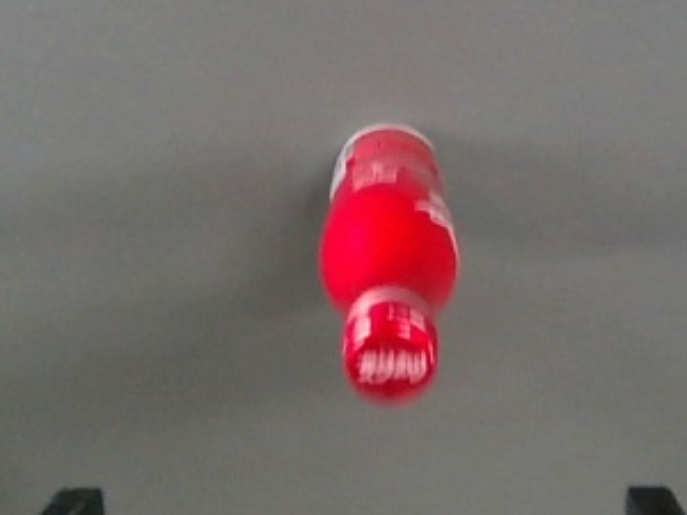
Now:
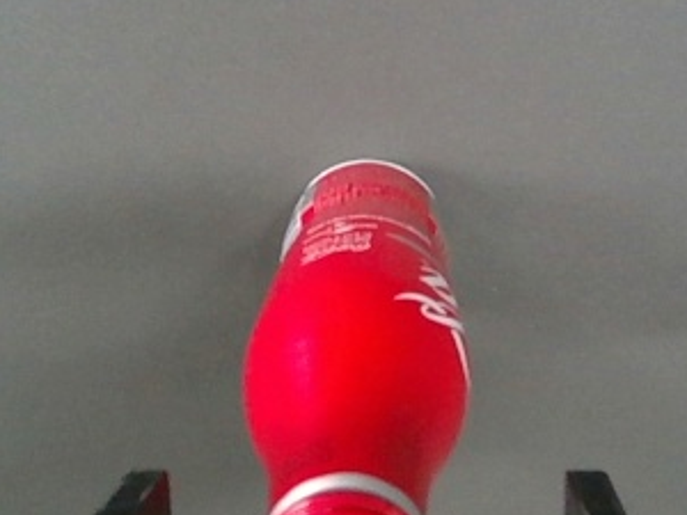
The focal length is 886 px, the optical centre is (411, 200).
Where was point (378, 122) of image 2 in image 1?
[392, 88]
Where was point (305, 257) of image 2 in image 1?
[353, 169]
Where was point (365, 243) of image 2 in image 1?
[389, 161]
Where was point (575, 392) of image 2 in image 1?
[527, 277]
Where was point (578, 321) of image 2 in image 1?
[528, 226]
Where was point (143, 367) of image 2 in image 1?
[228, 258]
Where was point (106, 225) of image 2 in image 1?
[205, 159]
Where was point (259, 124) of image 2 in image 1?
[311, 90]
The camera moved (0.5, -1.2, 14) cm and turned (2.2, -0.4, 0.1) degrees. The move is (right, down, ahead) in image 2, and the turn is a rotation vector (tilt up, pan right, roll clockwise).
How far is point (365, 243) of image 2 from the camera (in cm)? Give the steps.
Same point in image 1: (389, 161)
Lens distortion: small
With the camera's turn undone = (389, 161) rotated by (-2.2, 0.4, -0.1) degrees = (395, 195)
Parallax in y = 195 - 243 = -48 px
Pixels from centre = 195 - 200 = -5 px
Depth = (focal length · move down - pixels from centre · move ahead) / parallax = (886 · (-1.2) - (-5) · 14) / (-48) = (-1063.2 - (-70)) / (-48) = -993.2 / (-48) = 20.7 cm
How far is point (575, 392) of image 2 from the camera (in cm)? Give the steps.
Same point in image 1: (527, 277)
Lens distortion: small
With the camera's turn undone = (527, 277) rotated by (-2.2, 0.4, -0.1) degrees = (534, 311)
Parallax in y = 311 - 392 = -81 px
Pixels from centre = 311 - 200 = 111 px
Depth = (focal length · move down - pixels from centre · move ahead) / parallax = (886 · (-1.2) - 111 · 14) / (-81) = (-1063.2 - 1554) / (-81) = -2617.2 / (-81) = 32.3 cm
